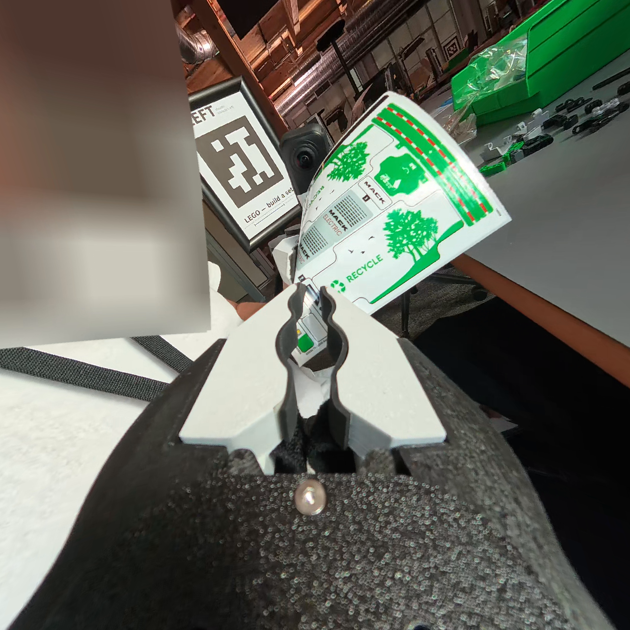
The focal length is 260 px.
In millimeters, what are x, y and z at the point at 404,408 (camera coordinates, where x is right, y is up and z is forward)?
(24, -25, 70)

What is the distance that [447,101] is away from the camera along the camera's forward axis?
3.138ft

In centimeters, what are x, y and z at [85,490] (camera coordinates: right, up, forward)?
(-11.5, -8.8, 13.3)

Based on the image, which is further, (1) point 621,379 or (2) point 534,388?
(2) point 534,388

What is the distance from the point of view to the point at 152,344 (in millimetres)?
191

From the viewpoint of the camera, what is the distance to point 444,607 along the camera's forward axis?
0.124ft

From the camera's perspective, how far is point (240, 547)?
0.043 metres

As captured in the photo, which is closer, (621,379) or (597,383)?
(621,379)

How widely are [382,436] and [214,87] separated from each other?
2.435 feet

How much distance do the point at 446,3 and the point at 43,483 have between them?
7717 mm

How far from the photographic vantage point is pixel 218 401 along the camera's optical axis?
0.073 meters

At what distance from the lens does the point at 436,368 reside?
0.273 feet

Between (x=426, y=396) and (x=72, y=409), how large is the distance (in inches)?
7.42

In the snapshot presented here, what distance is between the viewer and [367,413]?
0.069m

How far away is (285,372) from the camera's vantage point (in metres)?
0.081

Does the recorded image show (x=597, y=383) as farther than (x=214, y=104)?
No
